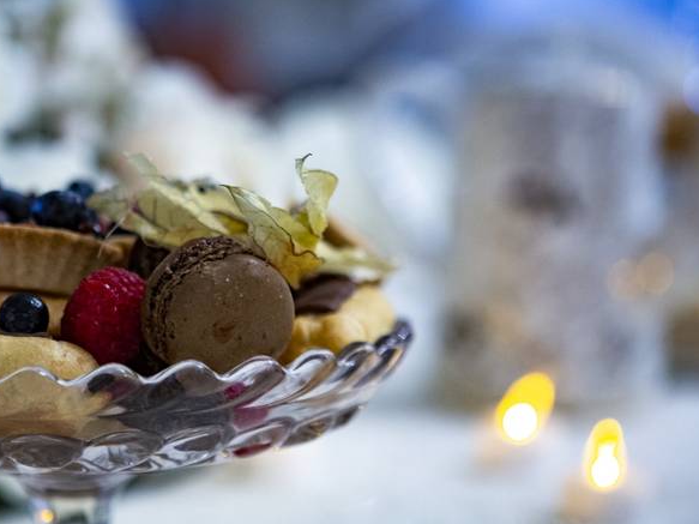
The spot at pixel x=696, y=343: how much farther than the spot at pixel x=78, y=248, in mm?
=> 546 millimeters
Depth of the blurred glassware at x=556, y=227 from the viewer, in mm?
=> 990 millimeters
Report the depth value at the spot at pixel x=502, y=80. I need it in mm.
=> 1001 millimeters
How far from the camera would you say the spot at pixel x=632, y=301 is, in mm?
=> 1002 millimeters
From the blurred glassware at x=556, y=227, how far is the spot at pixel x=696, y=343, in mm?
=> 174 millimeters
For the log: distance between the spot at pixel x=502, y=80 and the spot at pixel x=632, y=301, in mm?
=> 138 millimeters
